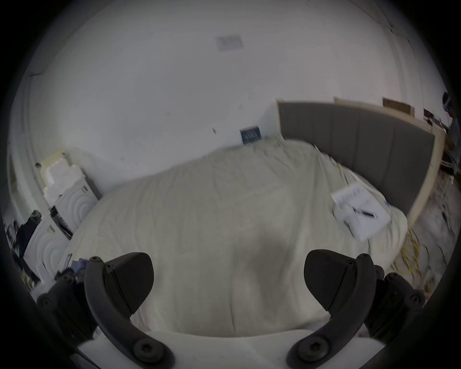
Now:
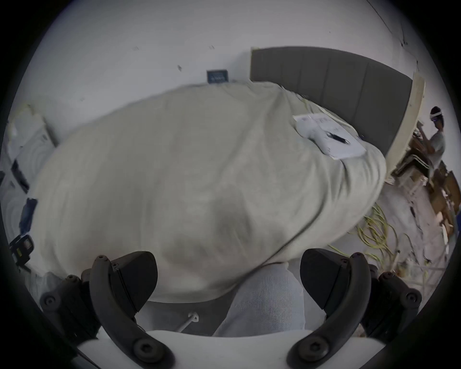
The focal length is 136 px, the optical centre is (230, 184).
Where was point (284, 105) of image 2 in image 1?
[322, 179]
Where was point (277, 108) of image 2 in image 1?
[317, 185]
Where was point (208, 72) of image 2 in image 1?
[241, 132]
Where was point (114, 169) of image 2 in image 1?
[190, 265]
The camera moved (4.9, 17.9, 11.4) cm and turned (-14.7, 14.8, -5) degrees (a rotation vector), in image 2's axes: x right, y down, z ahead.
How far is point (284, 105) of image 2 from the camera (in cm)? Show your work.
Same point in image 1: (322, 179)
Lens distortion: too large to triangulate
Depth ≈ 46.2 cm
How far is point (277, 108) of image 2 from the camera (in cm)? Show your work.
Same point in image 1: (317, 185)
Lens distortion: too large to triangulate
Depth ≈ 43.9 cm
